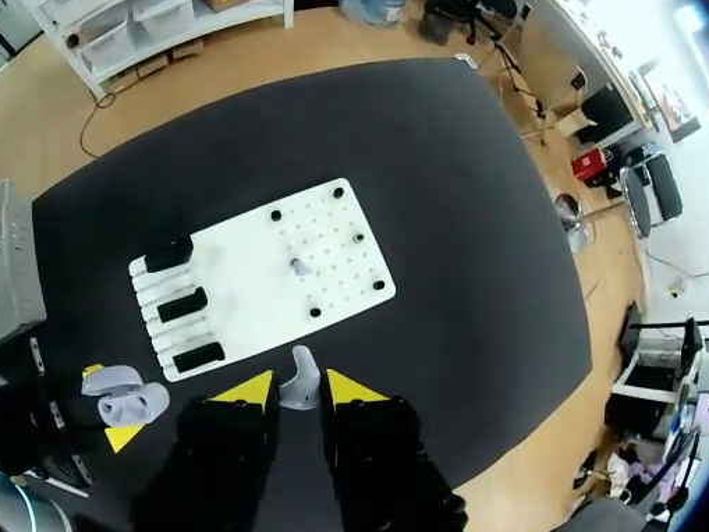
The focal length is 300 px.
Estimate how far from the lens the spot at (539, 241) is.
Roughly 0.42 m.

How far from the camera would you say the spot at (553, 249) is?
Roughly 0.43 m.

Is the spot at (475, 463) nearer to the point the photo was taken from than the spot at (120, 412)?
No.

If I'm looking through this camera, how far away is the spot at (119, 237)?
Roughly 0.29 m.

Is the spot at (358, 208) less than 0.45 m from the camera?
Yes.

